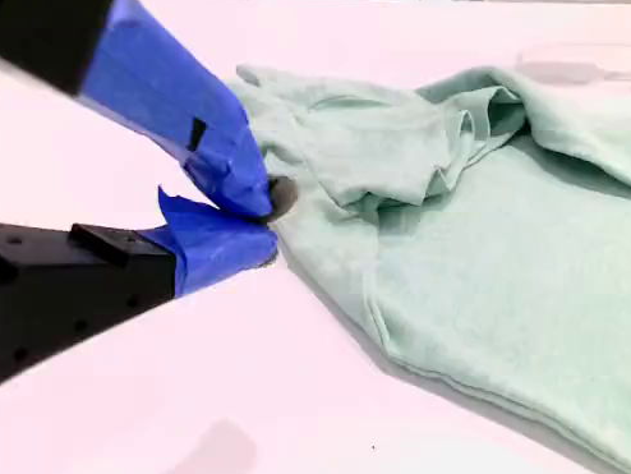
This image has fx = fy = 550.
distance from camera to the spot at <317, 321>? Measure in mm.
I'd say 186 mm.
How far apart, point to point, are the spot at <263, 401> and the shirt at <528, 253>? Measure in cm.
The distance is about 11.7 cm.
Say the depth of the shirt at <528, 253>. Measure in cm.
Looks like 20.8 cm.
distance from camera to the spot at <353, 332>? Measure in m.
Approximately 0.178 m.
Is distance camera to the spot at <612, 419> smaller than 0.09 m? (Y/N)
N
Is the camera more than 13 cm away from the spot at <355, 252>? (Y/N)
Y
